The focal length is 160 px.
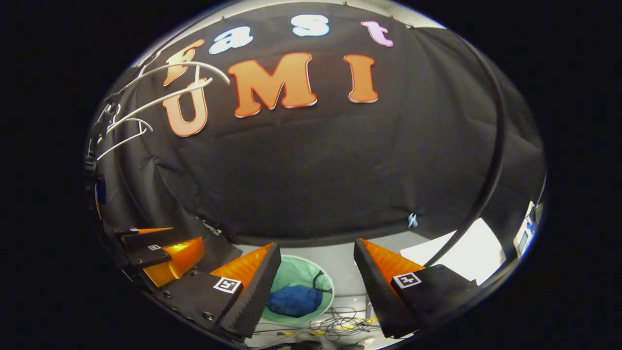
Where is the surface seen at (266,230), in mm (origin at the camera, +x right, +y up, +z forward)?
(-335, -425, 1057)

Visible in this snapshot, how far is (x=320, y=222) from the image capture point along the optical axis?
3.370 ft

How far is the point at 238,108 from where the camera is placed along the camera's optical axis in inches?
22.95

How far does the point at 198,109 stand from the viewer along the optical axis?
0.53 metres

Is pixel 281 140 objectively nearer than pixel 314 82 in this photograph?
No

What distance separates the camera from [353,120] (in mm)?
671

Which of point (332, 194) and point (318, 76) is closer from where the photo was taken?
point (318, 76)

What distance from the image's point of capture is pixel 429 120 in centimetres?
63.9

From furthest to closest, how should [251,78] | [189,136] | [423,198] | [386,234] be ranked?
[386,234]
[423,198]
[189,136]
[251,78]

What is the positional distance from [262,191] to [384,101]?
0.84 m

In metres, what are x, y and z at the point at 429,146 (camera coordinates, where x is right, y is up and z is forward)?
(0.706, 0.224, 0.727)

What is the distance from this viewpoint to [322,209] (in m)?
0.96

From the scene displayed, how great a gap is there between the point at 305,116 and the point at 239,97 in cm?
32.3

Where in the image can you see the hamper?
(297, 272)

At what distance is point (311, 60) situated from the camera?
0.50 m

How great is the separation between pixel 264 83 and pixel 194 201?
89.8cm

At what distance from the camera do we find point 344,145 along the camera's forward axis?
0.74 meters

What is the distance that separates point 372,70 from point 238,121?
2.261 ft
